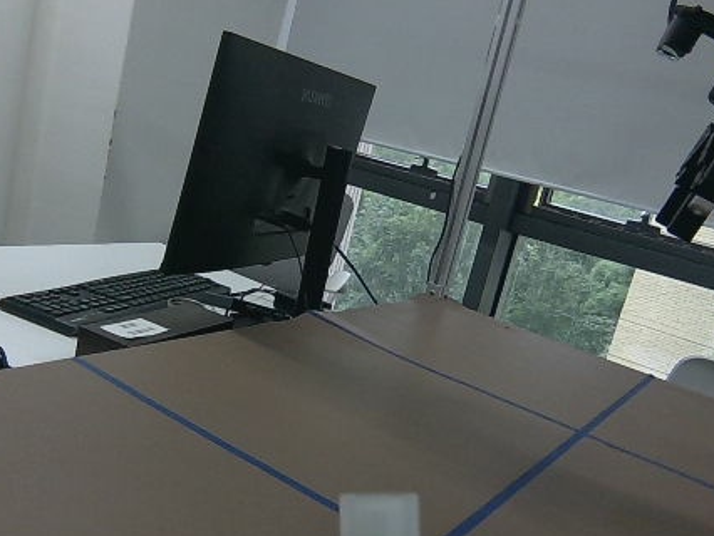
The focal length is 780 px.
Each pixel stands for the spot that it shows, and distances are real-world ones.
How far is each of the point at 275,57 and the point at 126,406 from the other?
57.6cm

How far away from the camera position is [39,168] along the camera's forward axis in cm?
243.2

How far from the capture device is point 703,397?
1.166 meters

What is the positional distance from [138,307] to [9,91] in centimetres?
154.0

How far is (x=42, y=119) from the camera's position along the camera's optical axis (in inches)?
94.90

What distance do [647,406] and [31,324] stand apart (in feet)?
2.833

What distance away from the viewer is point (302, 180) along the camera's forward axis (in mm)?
1250

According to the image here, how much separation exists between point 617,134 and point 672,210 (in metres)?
1.710

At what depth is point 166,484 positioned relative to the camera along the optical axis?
56.2cm

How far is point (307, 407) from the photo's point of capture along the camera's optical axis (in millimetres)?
768

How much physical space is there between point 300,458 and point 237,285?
847mm

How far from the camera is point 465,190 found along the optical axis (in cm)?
136.3

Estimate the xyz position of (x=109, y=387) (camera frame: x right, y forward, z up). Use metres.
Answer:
(-0.225, 0.698, -0.109)

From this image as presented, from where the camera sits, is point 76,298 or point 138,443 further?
point 76,298

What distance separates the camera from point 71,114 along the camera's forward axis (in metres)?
2.359

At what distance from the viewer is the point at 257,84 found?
1.045 metres

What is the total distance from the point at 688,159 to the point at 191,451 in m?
0.501

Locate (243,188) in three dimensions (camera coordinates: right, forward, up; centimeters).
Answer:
(-16.0, 109.5, 11.2)

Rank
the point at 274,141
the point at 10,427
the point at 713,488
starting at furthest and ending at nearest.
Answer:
the point at 274,141 → the point at 713,488 → the point at 10,427

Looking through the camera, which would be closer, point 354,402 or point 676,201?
point 676,201

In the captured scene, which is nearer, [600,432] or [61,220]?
[600,432]

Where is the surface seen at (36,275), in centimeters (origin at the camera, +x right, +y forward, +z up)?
(-55.1, 131.6, -1.3)

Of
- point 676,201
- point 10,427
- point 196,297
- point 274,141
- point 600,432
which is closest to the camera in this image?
point 10,427
